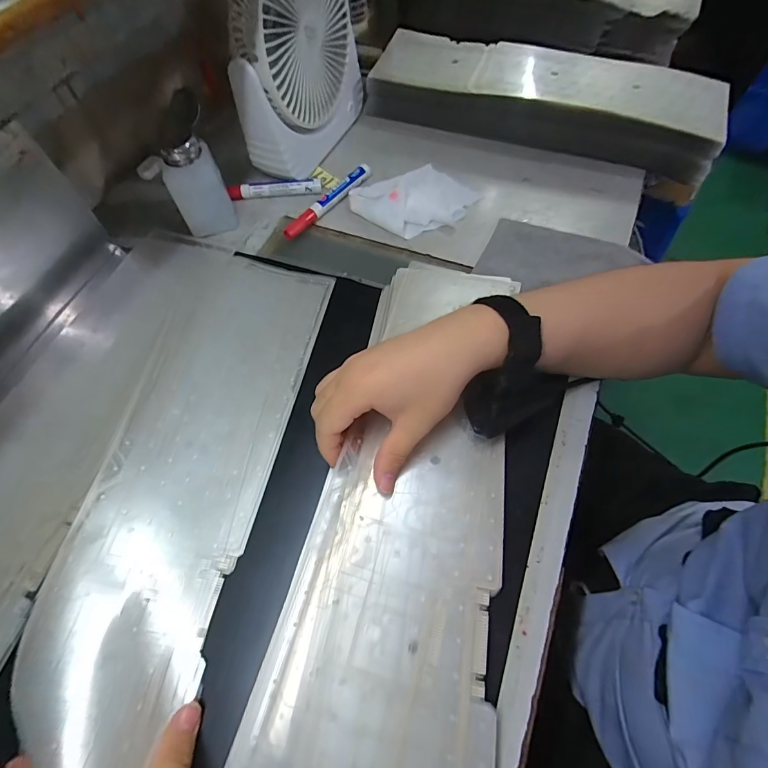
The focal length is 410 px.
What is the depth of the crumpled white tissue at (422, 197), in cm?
47.4
